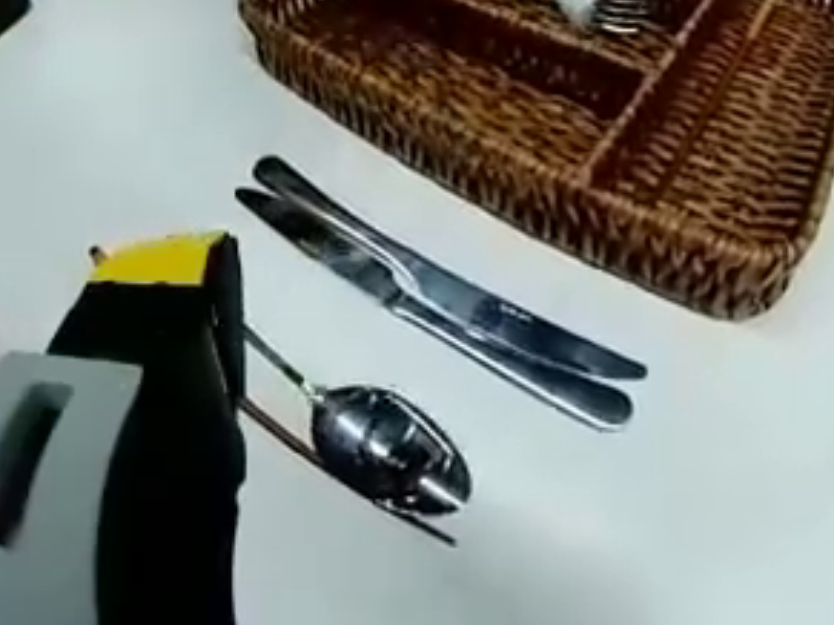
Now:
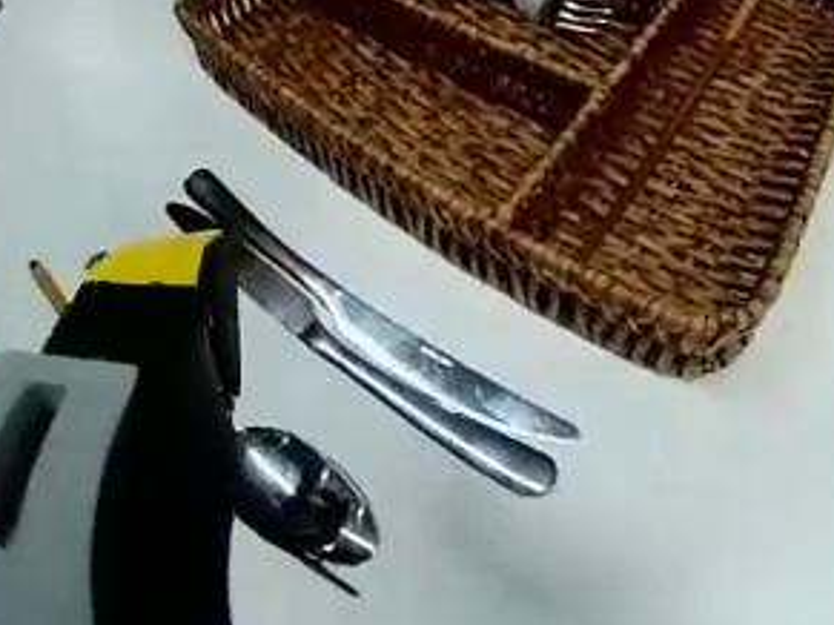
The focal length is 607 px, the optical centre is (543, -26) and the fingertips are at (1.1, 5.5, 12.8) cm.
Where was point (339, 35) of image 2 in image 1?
[395, 34]
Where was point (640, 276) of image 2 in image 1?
[697, 227]
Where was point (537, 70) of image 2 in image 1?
[593, 59]
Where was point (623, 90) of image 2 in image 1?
[669, 76]
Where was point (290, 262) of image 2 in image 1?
[368, 236]
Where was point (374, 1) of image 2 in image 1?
[437, 0]
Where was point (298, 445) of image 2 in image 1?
[386, 402]
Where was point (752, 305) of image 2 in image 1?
[797, 242]
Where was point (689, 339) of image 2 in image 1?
[746, 274]
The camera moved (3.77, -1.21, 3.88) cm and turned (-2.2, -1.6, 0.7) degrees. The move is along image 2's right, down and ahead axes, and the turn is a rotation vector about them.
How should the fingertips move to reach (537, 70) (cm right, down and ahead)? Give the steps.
Match in image 1: (593, 59)
Lens distortion: small
With the camera's turn undone = (593, 59) rotated by (2.2, 1.6, -0.7) degrees = (611, 35)
Parallax in x = 611 - 537 = 74 px
Pixels from centre = 611 - 543 = 68 px
Depth = (focal length * move right - pixels from centre * move ahead) / parallax = (607 * 3.77 - 68 * 3.88) / 74 = (2288.39 - 263.84) / 74 = 2024.55 / 74 = 27.4 cm
Right of the camera = (x - centre x) * depth / focal length = (537 - 543) * 27.4 / 607 = -0.3 cm
Down from the camera = (y - centre y) * depth / focal length = (70 - (-26)) * 27.4 / 607 = 4.3 cm
Offset = (right, down, depth) - fingertips = (-0.3, 4.3, 27.4) - (1.1, 5.5, 12.8) = (-1.4, -1.2, 14.6) cm
Between the fingers? no
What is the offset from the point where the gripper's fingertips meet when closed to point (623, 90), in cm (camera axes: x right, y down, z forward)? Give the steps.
Match in image 1: (669, 76)
Lens distortion: small
With the camera's turn undone = (669, 76) rotated by (2.2, 1.6, -0.7) degrees = (687, 51)
Parallax in x = 687 - 623 = 64 px
Pixels from centre = 687 - 543 = 144 px
Depth = (focal length * move right - pixels from centre * move ahead) / parallax = (607 * 3.77 - 144 * 3.88) / 64 = (2288.39 - 558.72) / 64 = 1729.67 / 64 = 27.0 cm
Right of the camera = (x - centre x) * depth / focal length = (623 - 543) * 27.0 / 607 = 3.6 cm
Down from the camera = (y - centre y) * depth / focal length = (90 - (-26)) * 27.0 / 607 = 5.2 cm
Offset = (right, down, depth) - fingertips = (3.6, 5.2, 27.0) - (1.1, 5.5, 12.8) = (2.5, -0.3, 14.2) cm
Between the fingers? no
